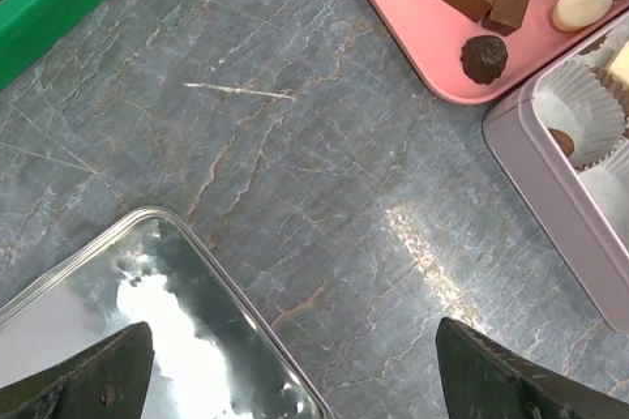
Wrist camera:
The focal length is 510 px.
Compared with panning left, does panning the camera right carry less or more chance of the silver rectangular lid located at (174, 307) blocking the middle of the view?
Answer: less
If this image is rotated 90 degrees counterclockwise, would the silver rectangular lid located at (174, 307) end up below or above the gripper?
Answer: below
